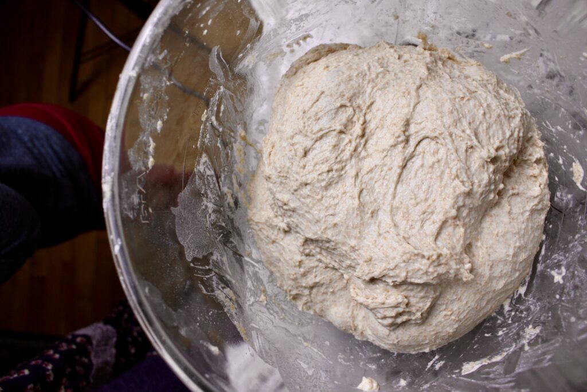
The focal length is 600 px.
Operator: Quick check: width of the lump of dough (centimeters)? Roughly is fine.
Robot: It measures about 20 centimeters.
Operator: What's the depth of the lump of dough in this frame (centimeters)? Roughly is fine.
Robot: Around 37 centimeters.
